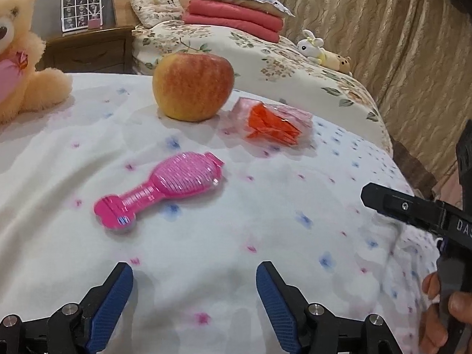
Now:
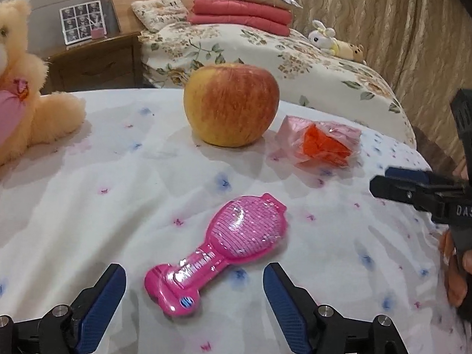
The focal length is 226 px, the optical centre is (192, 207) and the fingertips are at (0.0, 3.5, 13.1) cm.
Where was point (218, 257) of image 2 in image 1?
[156, 191]
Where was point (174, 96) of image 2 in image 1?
[148, 80]
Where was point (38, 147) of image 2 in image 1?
[27, 114]
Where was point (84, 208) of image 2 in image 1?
[56, 157]
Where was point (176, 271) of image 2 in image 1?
[120, 200]
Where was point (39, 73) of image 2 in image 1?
[37, 49]
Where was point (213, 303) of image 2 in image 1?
[147, 226]
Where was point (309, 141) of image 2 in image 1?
[255, 116]
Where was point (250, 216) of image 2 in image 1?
[189, 164]
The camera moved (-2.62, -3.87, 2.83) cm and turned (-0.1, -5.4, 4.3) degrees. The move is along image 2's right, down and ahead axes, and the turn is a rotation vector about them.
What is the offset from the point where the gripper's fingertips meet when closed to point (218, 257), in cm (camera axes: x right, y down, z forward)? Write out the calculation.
Same point in image 1: (156, 191)
Lens distortion: small
Corrected for the turn = (156, 191) rotated by (0.1, 5.4, -4.3) degrees = (176, 193)
Disparity in y = 193 − 257 = -64 px
Pixels from centre = 193 − 207 = -14 px
Depth = (focal length × move down − pixels from centre × move ahead) ÷ disparity = (226 × (-3.87) − (-14) × 2.83) ÷ (-64) = (-874.62 − (-39.62)) ÷ (-64) = -835 ÷ (-64) = 13.0 cm
Right of the camera ≈ 1.6 cm
Down from the camera ≈ 3.0 cm
Offset = (right, down, depth) − fingertips = (1.6, 3.0, 13.0) − (0.0, 3.5, 13.1) = (1.6, -0.5, -0.1) cm
Between the fingers? yes
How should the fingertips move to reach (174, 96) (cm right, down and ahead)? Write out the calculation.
Same point in image 1: (148, 80)
Lens distortion: too large to triangulate
Depth by eye ≈ 28.4 cm
Right of the camera ≈ -2.5 cm
Down from the camera ≈ -15.3 cm
Offset = (right, down, depth) − fingertips = (-2.5, -15.3, 28.4) − (0.0, 3.5, 13.1) = (-2.5, -18.8, 15.3) cm
Between the fingers? no
